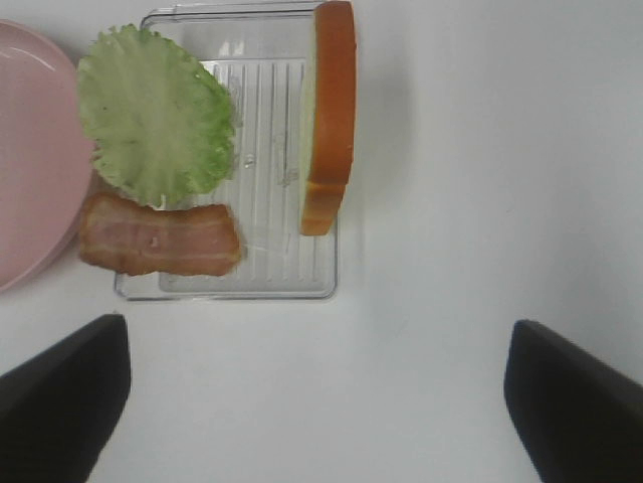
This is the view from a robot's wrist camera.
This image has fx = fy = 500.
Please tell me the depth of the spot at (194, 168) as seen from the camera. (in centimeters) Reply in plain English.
It's about 34.8 cm away.
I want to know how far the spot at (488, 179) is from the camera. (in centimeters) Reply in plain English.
It's roughly 34.8 cm from the lens.
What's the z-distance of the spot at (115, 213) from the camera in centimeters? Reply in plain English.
28.7 cm or so.
